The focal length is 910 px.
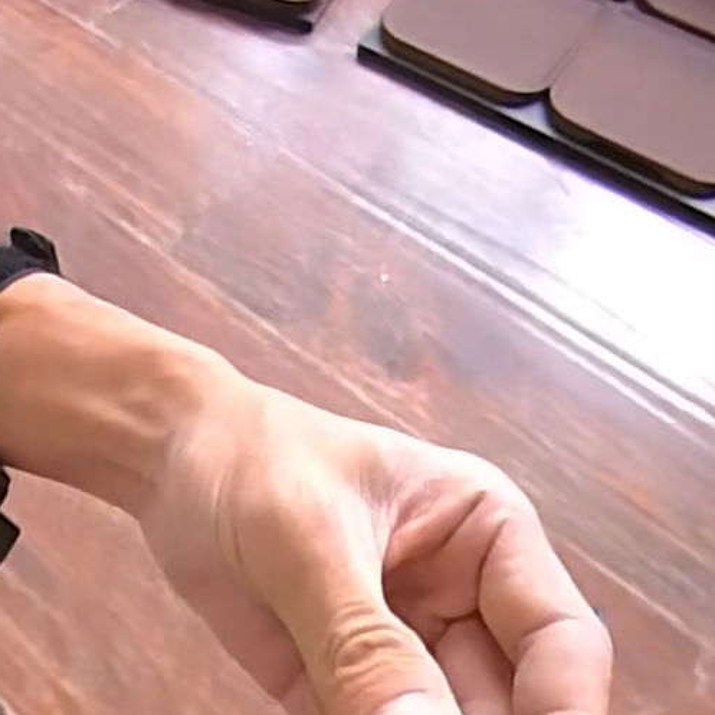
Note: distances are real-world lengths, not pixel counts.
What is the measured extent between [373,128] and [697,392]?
372mm

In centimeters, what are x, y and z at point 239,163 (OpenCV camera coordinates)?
(-11.2, -18.4, 84.1)

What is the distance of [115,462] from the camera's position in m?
0.259

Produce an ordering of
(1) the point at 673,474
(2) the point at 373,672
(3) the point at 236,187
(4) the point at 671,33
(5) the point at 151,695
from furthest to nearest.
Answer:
1. (4) the point at 671,33
2. (3) the point at 236,187
3. (1) the point at 673,474
4. (5) the point at 151,695
5. (2) the point at 373,672

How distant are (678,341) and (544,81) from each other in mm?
280

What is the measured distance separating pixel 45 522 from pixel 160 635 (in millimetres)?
114

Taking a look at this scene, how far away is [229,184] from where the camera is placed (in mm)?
833

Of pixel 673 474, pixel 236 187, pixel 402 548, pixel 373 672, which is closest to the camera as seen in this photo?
pixel 373 672

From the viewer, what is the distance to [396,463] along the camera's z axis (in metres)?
0.229

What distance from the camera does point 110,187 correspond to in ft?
2.654

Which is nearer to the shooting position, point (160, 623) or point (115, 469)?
point (115, 469)

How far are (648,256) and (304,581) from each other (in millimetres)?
690

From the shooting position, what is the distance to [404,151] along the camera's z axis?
85.4cm

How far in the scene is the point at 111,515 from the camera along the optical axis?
0.664 metres

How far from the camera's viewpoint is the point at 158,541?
0.261 meters

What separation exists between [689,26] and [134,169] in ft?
1.906

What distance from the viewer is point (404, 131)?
0.867 meters

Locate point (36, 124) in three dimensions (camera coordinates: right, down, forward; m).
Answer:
(-0.310, -0.225, 0.839)

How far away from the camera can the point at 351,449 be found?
23.0cm

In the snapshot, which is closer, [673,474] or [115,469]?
[115,469]

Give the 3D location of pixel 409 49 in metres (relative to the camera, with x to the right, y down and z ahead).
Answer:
(0.052, -0.311, 0.899)

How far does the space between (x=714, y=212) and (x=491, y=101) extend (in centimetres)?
22.7

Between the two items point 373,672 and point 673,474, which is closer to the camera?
point 373,672
